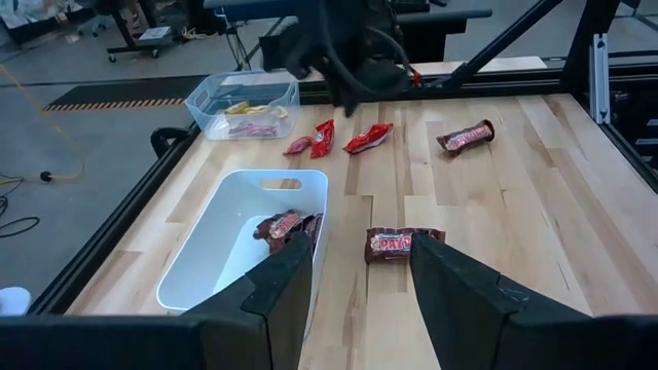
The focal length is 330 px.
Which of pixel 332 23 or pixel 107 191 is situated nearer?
pixel 332 23

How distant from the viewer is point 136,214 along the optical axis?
0.51 metres

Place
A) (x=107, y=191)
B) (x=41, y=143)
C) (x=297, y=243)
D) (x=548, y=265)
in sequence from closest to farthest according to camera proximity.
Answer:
(x=297, y=243)
(x=548, y=265)
(x=107, y=191)
(x=41, y=143)

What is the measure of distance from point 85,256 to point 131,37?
417.0cm

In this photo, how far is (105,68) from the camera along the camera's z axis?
359.8cm

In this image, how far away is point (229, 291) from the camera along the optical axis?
0.07 metres

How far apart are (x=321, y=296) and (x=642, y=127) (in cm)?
70.8

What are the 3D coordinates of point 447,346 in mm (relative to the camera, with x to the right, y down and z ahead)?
(28, 38, 80)

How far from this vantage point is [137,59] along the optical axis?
12.157ft

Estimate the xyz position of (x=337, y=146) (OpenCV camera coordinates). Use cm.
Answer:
(1.0, -7.3, 58.3)

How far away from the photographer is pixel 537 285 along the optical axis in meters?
0.35

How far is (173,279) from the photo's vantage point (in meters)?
0.33

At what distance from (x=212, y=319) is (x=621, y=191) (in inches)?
21.93

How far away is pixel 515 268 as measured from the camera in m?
0.37

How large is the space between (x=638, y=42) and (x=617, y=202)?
3035 millimetres

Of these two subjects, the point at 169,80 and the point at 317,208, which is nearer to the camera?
the point at 317,208

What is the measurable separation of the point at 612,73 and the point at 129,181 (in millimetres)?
2260

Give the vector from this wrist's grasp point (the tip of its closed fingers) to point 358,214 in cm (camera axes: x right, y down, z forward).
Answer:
(2.6, 1.7, 35.0)

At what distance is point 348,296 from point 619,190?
38.4 cm

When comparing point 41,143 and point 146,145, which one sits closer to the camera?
point 146,145

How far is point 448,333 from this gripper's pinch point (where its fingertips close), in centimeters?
3.9

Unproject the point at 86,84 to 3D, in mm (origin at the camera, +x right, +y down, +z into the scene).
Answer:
(-2463, -1040, 3314)

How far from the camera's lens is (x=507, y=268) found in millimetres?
371

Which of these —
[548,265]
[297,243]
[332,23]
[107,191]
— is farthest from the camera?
[107,191]

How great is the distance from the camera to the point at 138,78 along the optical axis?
10.713ft

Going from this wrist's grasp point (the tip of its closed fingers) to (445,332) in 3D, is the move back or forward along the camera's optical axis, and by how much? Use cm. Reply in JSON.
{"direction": "back", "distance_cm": 2.9}

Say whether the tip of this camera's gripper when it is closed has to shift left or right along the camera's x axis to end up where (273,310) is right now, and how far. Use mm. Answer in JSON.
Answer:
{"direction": "left", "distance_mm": 21}
